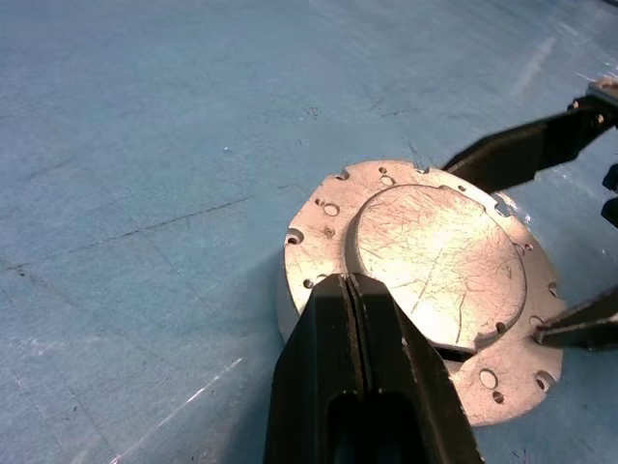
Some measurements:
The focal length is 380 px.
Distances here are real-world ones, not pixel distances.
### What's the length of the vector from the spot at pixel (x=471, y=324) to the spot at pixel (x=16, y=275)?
roughly 0.141 m

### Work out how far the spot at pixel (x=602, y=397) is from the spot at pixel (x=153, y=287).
roughly 0.181 m

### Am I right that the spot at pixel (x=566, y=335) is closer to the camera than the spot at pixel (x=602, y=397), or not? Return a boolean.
true

